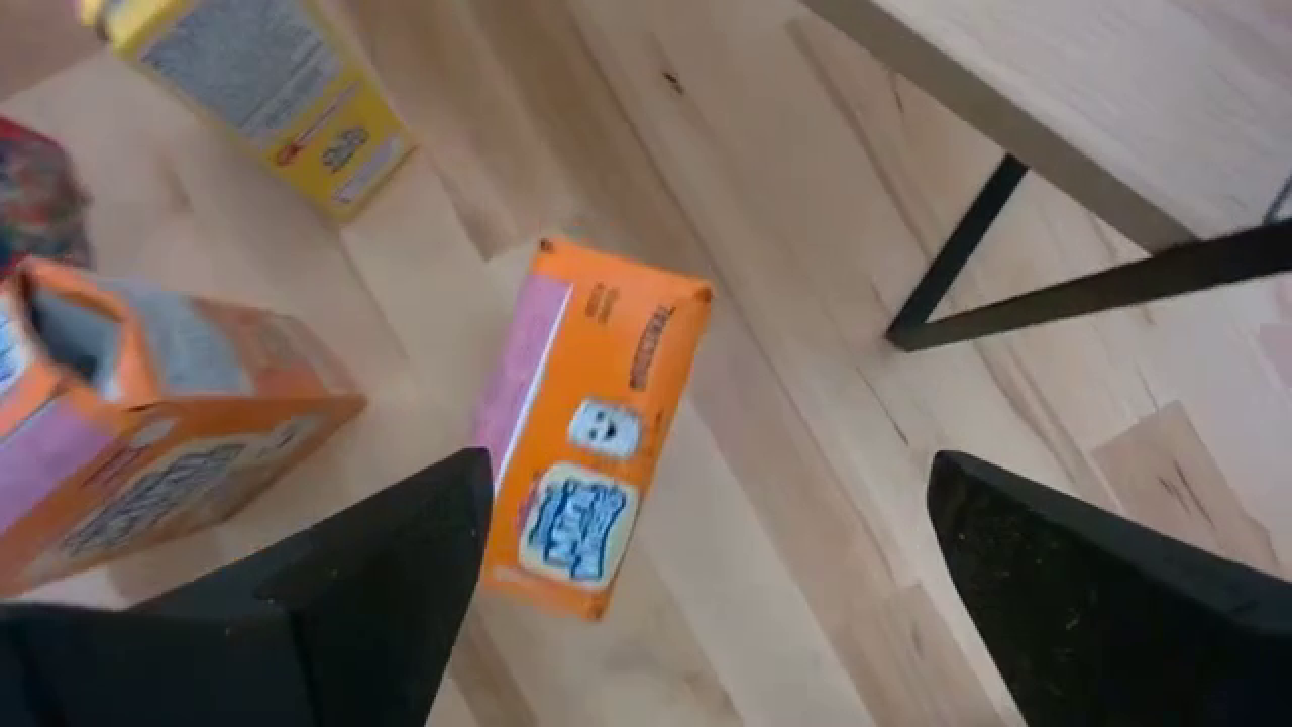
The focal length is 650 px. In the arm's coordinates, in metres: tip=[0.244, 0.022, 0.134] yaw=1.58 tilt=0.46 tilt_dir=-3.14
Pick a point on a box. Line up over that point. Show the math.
Box: pixel (582, 449)
Going straight down, the gripper lands at: (679, 453)
Offset right in the picture ≈ -0.026 m
Offset up in the picture ≈ 0.004 m
Picture right, in the arm's axes = (cos(yaw), sin(yaw)) = (cos(1.58), sin(1.58)) = (-0.009, 1.000)
Picture up, in the arm's axes = (-sin(yaw), cos(yaw)) = (-1.000, -0.009)
Move = offset right × picture right + offset up × picture up = -0.026 × (-0.009, 1.000) + 0.004 × (-1.000, -0.009) = (-0.004, -0.026) m
Goal = tip + move = (0.244, 0.022) + (-0.004, -0.026) = (0.240, -0.004) m
Distance to move = √((-0.004)² + (-0.026)²) = 0.026 m
Lined up to begin with (within 0.02 m)? 0.026 ≥ 0.02, so no
